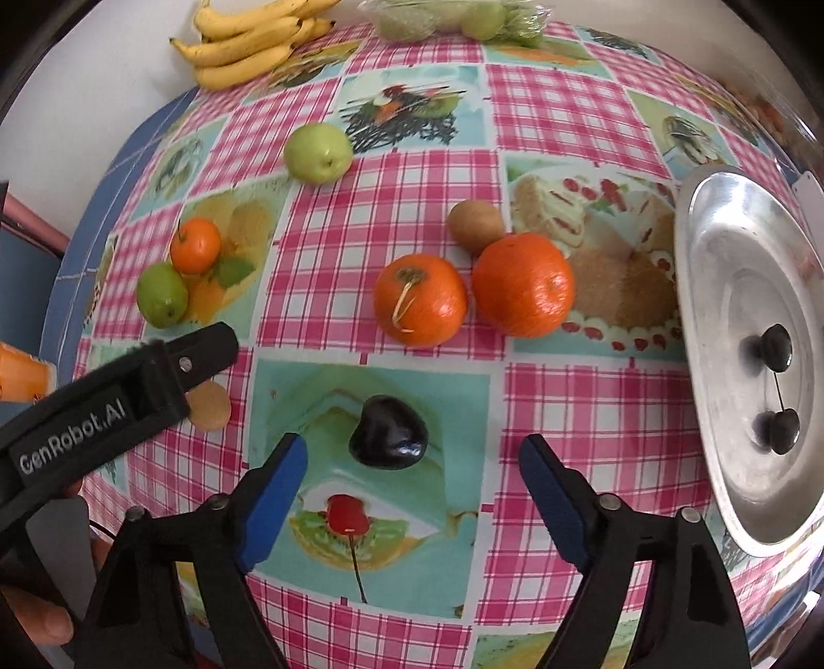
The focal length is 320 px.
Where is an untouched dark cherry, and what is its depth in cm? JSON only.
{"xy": [390, 437], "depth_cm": 11.0}
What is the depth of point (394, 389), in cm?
13.4
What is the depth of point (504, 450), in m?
0.121
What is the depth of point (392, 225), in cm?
15.2
